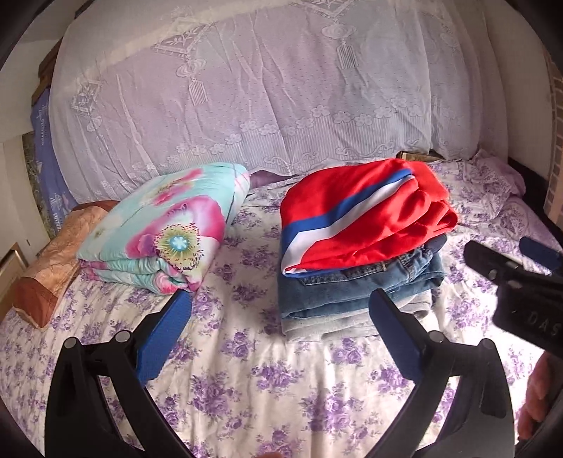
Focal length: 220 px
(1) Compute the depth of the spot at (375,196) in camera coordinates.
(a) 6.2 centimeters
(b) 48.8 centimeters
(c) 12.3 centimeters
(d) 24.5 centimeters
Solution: (d) 24.5 centimeters
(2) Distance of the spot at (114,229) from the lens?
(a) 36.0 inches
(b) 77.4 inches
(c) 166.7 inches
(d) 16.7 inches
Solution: (d) 16.7 inches
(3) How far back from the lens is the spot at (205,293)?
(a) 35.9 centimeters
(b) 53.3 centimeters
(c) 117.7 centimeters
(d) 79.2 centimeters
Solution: (a) 35.9 centimeters
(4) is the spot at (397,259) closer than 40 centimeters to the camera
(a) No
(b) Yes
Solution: (b) Yes
